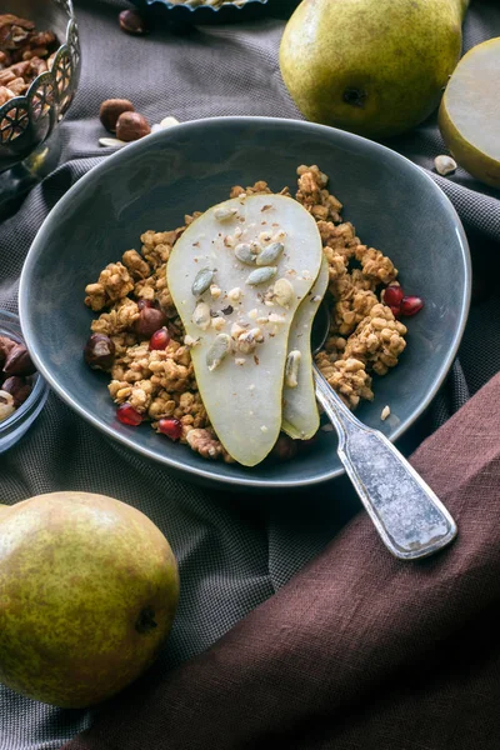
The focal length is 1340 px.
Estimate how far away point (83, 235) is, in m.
0.585
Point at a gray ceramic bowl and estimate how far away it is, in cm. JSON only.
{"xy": [208, 181], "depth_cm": 61.0}
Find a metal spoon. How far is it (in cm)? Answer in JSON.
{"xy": [383, 474], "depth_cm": 49.1}
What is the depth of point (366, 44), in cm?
60.7
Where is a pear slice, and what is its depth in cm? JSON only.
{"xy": [243, 310], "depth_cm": 55.1}
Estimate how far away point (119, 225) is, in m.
0.600
